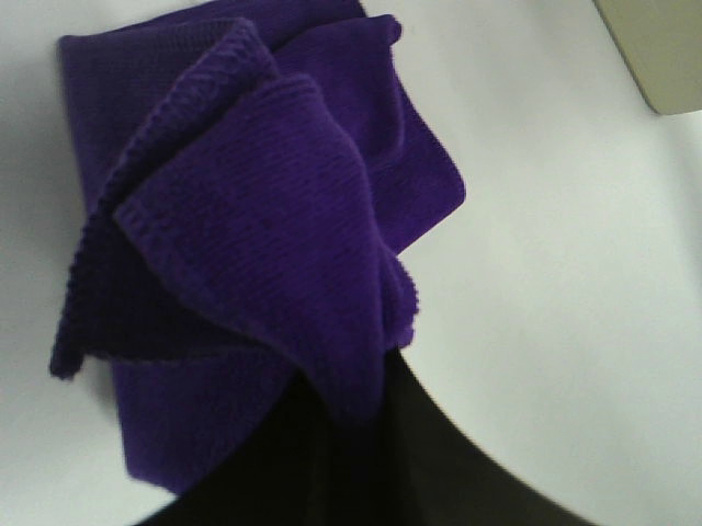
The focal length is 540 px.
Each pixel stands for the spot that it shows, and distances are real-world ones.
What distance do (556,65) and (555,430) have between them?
0.245 metres

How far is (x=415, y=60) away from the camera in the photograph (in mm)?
302

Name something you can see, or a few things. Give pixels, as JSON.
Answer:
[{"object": "pinched folds", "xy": [275, 230]}]

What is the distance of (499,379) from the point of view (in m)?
0.316

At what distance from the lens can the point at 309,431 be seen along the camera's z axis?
0.081 metres

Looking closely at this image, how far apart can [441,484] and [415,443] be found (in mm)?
11

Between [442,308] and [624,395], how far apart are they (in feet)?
0.613

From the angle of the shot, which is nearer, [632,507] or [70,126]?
[70,126]

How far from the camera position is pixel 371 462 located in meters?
0.090

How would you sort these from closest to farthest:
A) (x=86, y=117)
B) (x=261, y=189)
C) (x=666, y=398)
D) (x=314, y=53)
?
(x=261, y=189) < (x=86, y=117) < (x=314, y=53) < (x=666, y=398)

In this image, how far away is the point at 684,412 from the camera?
1.428 feet

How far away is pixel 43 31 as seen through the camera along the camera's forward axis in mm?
198

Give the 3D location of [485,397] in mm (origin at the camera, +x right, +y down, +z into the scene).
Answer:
(77, 90, 308)

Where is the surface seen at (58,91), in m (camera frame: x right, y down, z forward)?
(-0.105, -0.054, 0.199)

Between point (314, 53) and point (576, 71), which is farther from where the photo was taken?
point (576, 71)

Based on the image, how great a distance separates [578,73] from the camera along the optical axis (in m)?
0.396

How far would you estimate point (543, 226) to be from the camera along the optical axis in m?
0.355

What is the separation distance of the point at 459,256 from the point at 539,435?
0.124 meters
